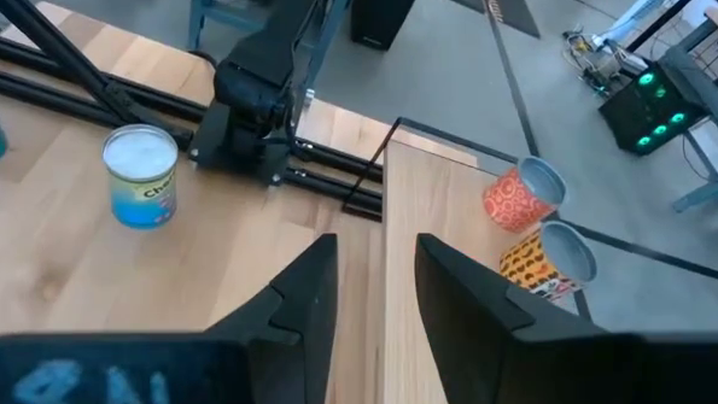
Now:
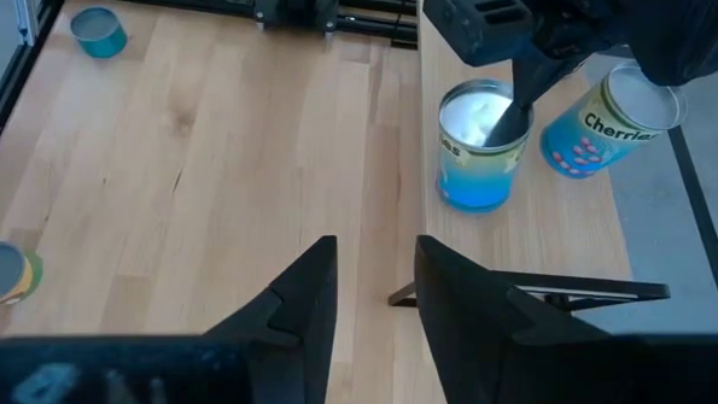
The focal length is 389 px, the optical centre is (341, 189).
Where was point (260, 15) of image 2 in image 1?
[195, 152]
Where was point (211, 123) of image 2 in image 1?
[92, 287]
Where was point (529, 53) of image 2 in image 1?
moved
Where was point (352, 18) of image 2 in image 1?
[303, 174]
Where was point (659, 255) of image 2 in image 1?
out of view
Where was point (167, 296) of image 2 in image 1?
out of view
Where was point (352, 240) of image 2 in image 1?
out of view
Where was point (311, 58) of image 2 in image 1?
[248, 212]
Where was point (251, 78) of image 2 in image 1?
[165, 229]
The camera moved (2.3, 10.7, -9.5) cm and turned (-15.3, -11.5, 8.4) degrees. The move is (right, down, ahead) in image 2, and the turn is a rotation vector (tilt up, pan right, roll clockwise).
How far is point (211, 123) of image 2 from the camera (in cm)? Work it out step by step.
In image 1: (92, 287)
Lens distortion: small
Corrected for the turn = (92, 287) rotated by (15.3, 11.5, -8.4) degrees = (205, 202)
Parallax in y = 202 − 123 = 79 px
Pixels from centre = 202 − 189 = 13 px
Depth = (focal length × move down − pixels from centre × move ahead) ÷ parallax = (389 × 10.7 − 13 × (-9.5)) ÷ 79 = (4162.3 − (-123.5)) ÷ 79 = 4285.8 ÷ 79 = 54.3 cm
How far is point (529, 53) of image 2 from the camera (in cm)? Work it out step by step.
In image 1: it moved, so can't triangulate
Estimated depth ≈ 23.1 cm
